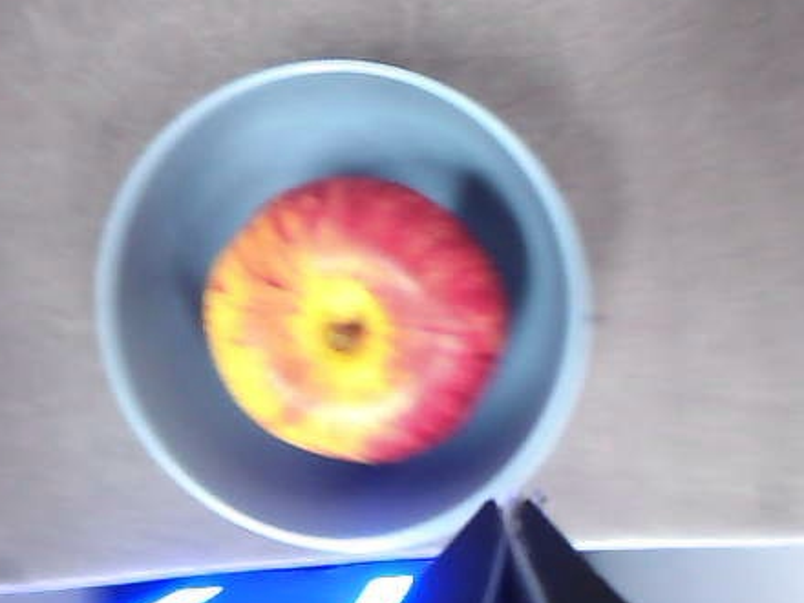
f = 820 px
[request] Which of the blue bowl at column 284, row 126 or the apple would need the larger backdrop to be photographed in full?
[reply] the blue bowl
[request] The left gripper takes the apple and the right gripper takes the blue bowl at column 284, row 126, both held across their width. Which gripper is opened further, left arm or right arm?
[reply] right arm
